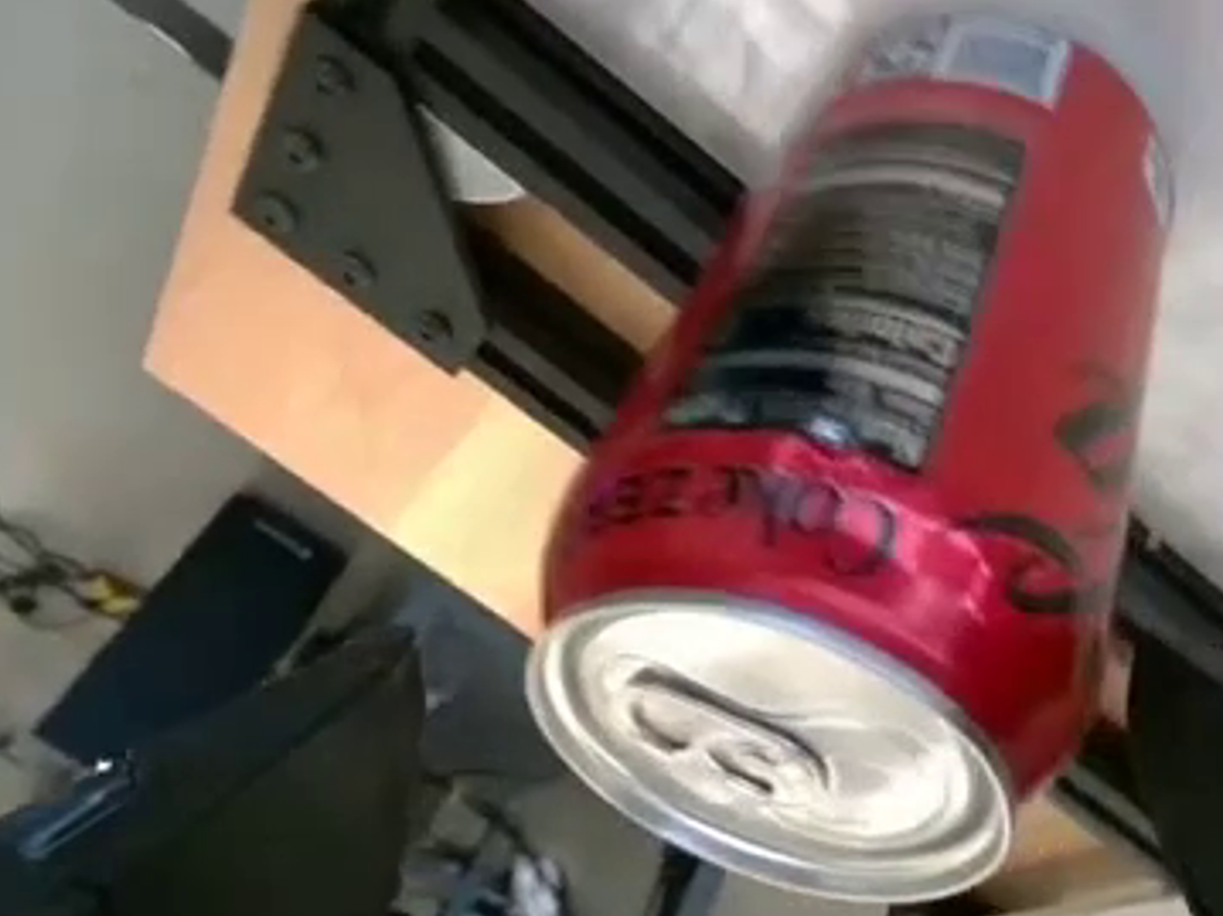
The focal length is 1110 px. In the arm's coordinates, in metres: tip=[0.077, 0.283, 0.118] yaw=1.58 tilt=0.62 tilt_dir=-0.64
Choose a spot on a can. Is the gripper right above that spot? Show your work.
Can: at (843, 526)
Going straight down, the gripper lands at: (783, 693)
Gap right in the picture ≈ 0.002 m
Gap up in the picture ≈ 0.017 m
Picture right, in the arm's axes = (cos(yaw), sin(yaw)) = (cos(1.58), sin(1.58)) = (-0.009, 1.000)
Picture up, in the arm's axes = (-sin(yaw), cos(yaw)) = (-1.000, -0.009)
Move = gap right · picture right + gap up · picture up = 0.002 · (-0.009, 1.000) + 0.017 · (-1.000, -0.009) = (-0.017, 0.002) m
Goal = tip + move = (0.077, 0.283) + (-0.017, 0.002) = (0.060, 0.285) m
Length of the move = √((-0.017)² + 0.002²) = 0.017 m
Lined up (within 0.02 m)? 0.017 < 0.02, so yes
